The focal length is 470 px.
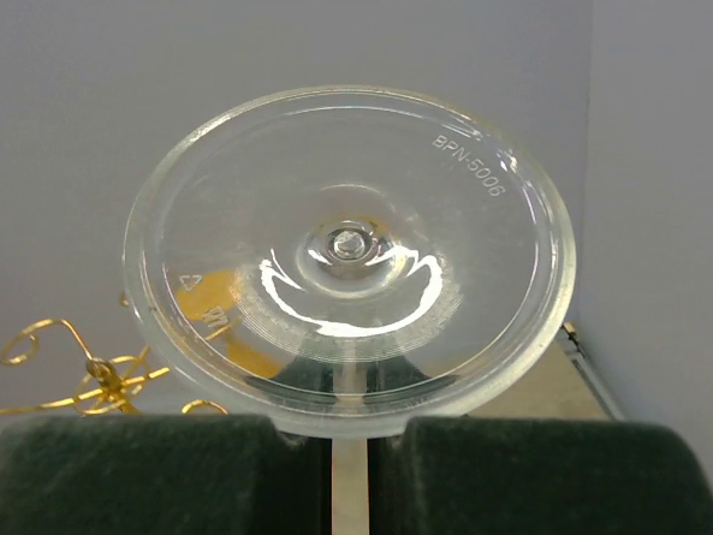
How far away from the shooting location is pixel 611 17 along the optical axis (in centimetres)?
51.5

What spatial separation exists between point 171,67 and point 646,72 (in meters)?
0.519

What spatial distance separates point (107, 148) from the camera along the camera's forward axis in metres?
0.601

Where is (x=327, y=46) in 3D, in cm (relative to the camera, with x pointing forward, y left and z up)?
(55.8, 3.4, 25.9)

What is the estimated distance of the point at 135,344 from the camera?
757 mm

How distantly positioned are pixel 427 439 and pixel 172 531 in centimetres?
1.8

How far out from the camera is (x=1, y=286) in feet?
2.258

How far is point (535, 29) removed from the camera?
561 millimetres

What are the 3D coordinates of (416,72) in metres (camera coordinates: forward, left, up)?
(0.579, -0.073, 0.236)

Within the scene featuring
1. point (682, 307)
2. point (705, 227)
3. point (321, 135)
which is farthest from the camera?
point (682, 307)

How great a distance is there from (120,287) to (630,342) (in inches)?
28.25

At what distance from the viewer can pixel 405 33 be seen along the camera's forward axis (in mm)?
556

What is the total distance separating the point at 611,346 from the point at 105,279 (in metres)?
0.739

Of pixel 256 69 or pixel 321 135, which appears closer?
pixel 321 135

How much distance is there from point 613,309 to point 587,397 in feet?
0.410

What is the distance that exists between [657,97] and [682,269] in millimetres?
174

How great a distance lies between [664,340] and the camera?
0.528 meters

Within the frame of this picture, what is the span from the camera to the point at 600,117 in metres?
0.580

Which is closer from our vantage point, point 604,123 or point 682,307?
point 682,307

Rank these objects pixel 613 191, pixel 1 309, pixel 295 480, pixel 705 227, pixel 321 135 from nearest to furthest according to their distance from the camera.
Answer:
pixel 295 480, pixel 321 135, pixel 705 227, pixel 613 191, pixel 1 309

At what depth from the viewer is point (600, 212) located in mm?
628

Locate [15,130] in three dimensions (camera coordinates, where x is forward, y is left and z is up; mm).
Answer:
(581, 423, 169)
